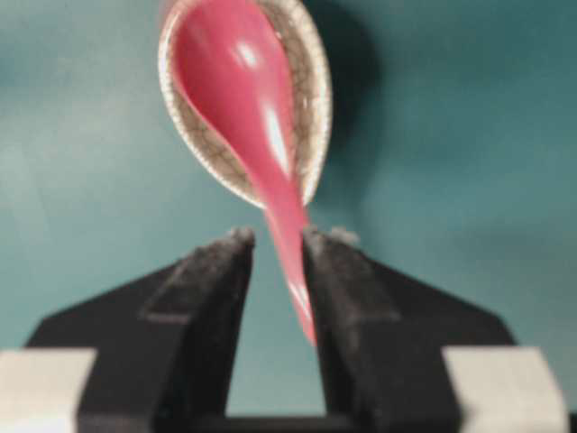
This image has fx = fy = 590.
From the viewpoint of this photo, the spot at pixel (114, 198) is 10.0 in away.
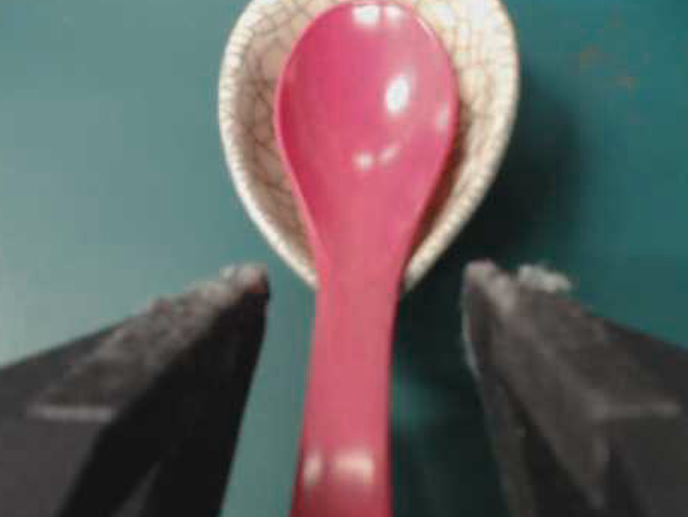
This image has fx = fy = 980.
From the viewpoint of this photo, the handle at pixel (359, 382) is 5.9 in away.
